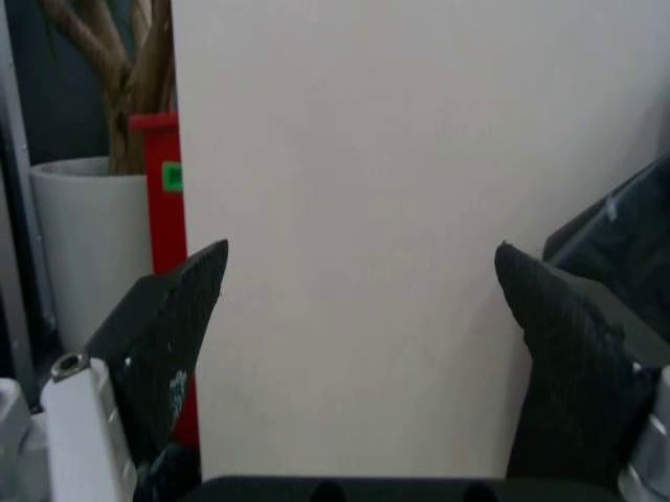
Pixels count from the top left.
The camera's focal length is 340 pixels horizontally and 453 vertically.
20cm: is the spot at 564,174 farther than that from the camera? yep
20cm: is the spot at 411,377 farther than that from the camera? yep
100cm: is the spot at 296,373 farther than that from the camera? nope
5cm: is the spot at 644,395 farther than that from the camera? yep
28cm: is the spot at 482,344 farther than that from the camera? yep
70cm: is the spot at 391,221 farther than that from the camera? nope
